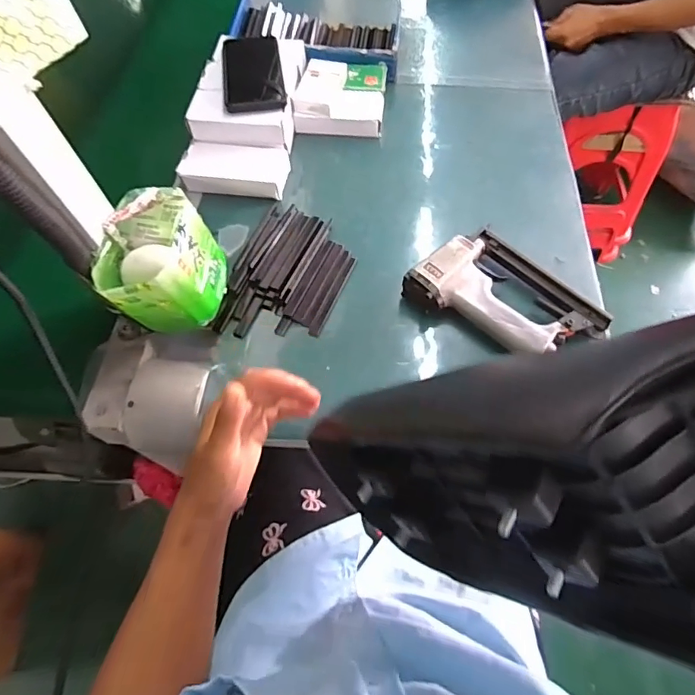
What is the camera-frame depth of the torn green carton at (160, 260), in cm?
43.9
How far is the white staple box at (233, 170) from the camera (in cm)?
59.7
